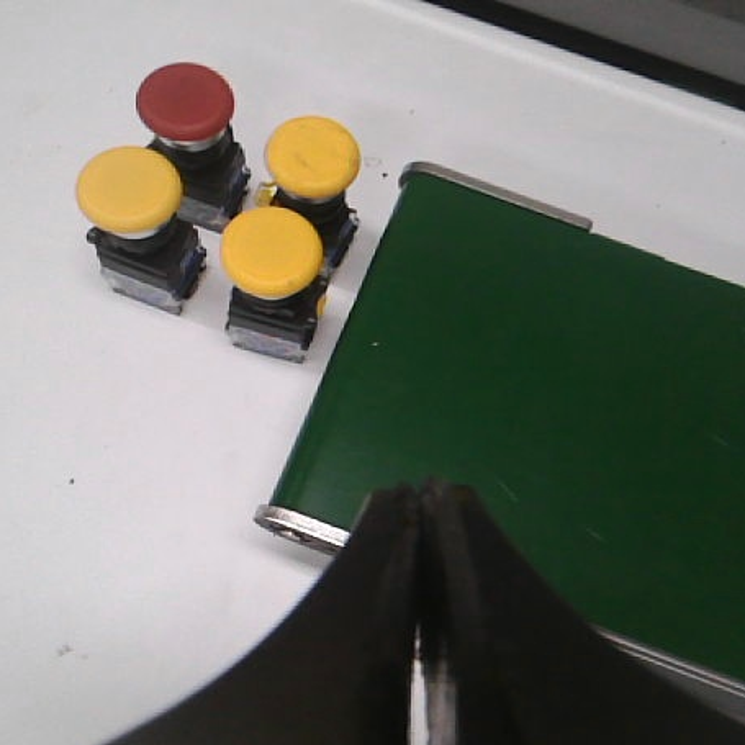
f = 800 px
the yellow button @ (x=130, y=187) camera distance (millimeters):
300
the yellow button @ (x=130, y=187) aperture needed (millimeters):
38
